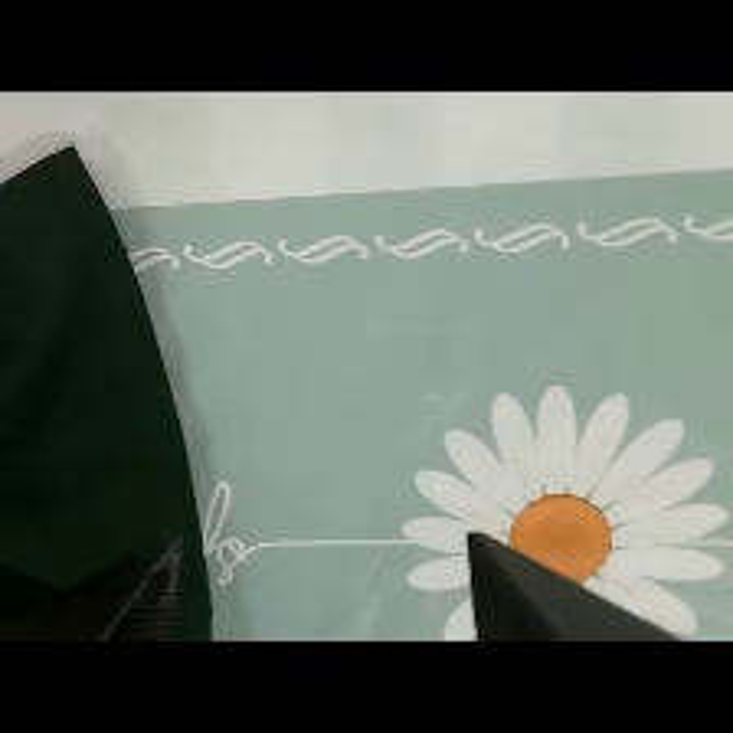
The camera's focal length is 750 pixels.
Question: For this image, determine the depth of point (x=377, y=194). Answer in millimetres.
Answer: About 266 mm

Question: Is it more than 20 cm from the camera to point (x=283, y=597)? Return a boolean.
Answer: True

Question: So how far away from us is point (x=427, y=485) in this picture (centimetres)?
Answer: About 29.1 cm

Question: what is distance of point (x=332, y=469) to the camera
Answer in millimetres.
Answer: About 295 mm

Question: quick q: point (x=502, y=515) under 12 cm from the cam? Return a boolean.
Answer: False

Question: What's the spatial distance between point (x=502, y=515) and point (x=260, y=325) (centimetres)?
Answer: About 11.8 cm

